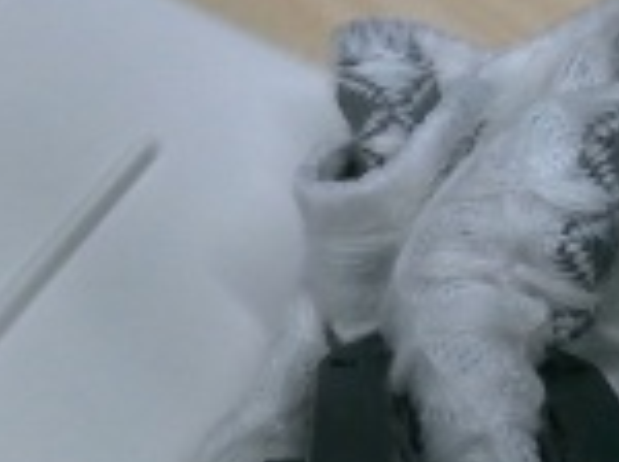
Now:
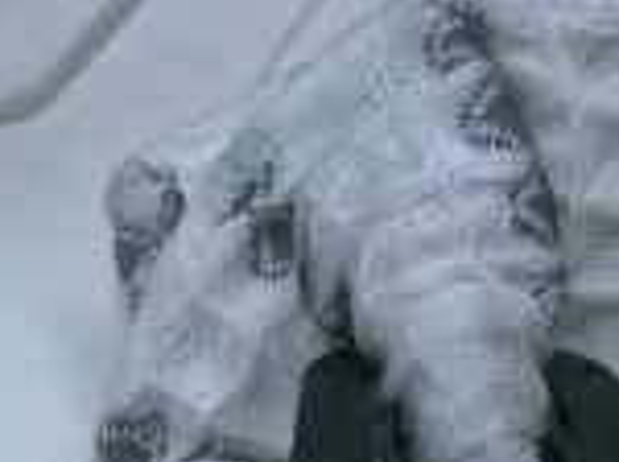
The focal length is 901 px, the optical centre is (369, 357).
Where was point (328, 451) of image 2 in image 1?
on the gripper
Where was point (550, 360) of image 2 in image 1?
on the gripper
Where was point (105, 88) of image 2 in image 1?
out of view
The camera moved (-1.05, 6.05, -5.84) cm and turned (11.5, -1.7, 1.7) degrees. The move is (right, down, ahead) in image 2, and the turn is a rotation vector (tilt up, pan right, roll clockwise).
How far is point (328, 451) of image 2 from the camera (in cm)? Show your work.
Same point in image 1: it moves with the camera, so can't triangulate
Depth ≈ 7.6 cm
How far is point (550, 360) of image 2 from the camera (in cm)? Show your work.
Same point in image 1: it moves with the camera, so can't triangulate
Depth ≈ 8.9 cm
